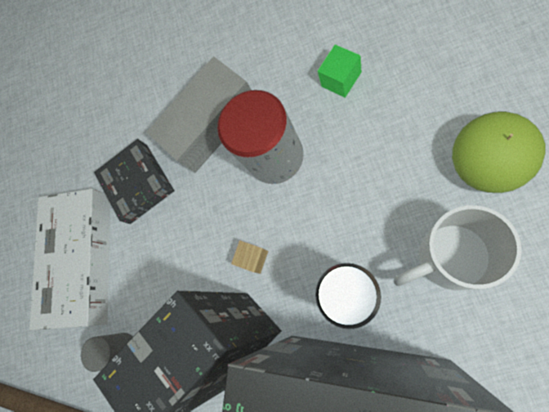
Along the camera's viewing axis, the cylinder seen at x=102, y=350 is 450 millimeters out.
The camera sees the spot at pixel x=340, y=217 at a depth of 477 millimeters.
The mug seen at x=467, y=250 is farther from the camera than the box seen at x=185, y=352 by 136 millimeters.
